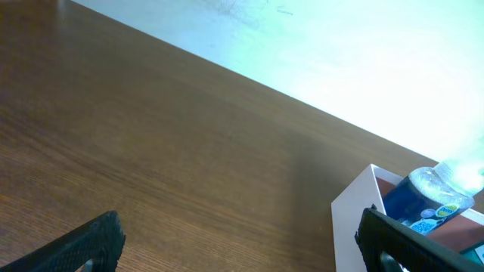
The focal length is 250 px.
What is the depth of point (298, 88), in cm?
61.1
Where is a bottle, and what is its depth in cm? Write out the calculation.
Position in the image: (431, 196)
Edges: (426, 166), (456, 214)
Apparent size = sqrt((456 - 426)**2 + (214 - 166)**2) = 57 px
Physical size ~ 6.2 cm
Depth = focal length * physical size / apparent size = 250 * 6.2 / 57 = 27.2 cm
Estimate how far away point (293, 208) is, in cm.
34.0
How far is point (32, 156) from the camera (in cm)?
26.2
